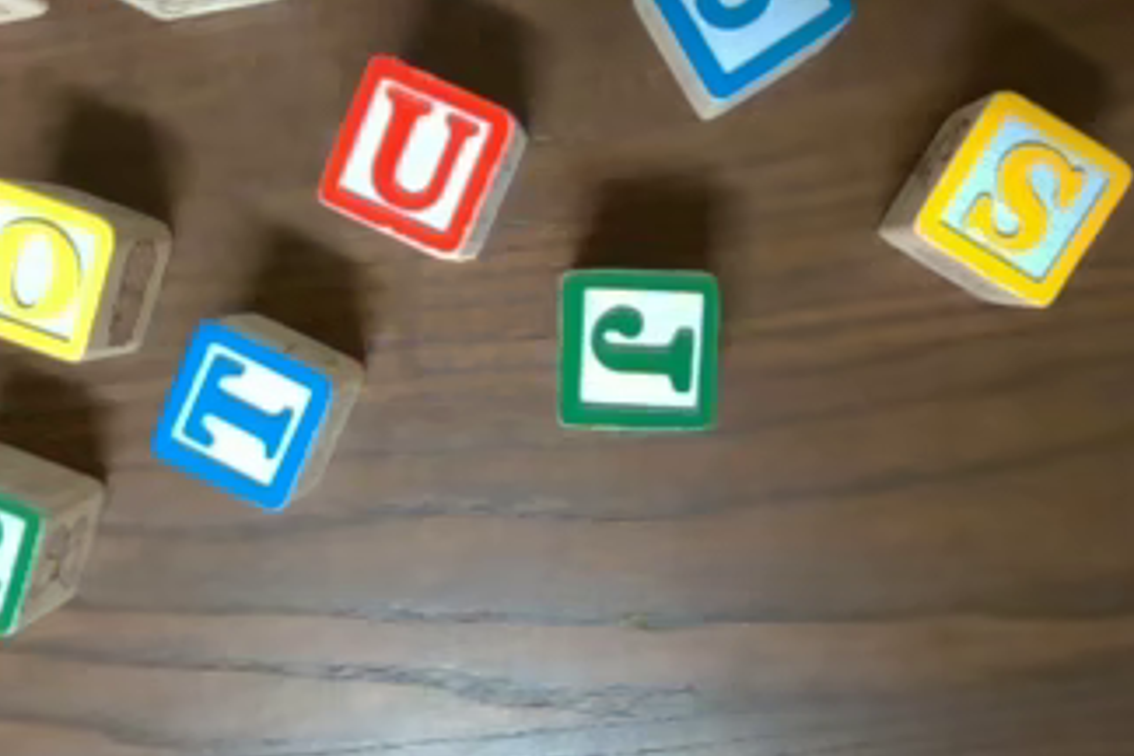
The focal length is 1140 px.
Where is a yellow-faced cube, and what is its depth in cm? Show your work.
Location: (1013, 190)
Opposite edges: (959, 281), (1056, 119)
Span in pixels = √((1056 − 959)² + (281 − 119)²) = 189 px
Actual span ≈ 3.3 cm
Depth = focal length × actual span / span in pixels = 1140 × 3.3 / 189 = 19.9 cm
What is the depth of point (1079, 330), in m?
0.239
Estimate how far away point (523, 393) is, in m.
0.252
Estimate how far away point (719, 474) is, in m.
0.251
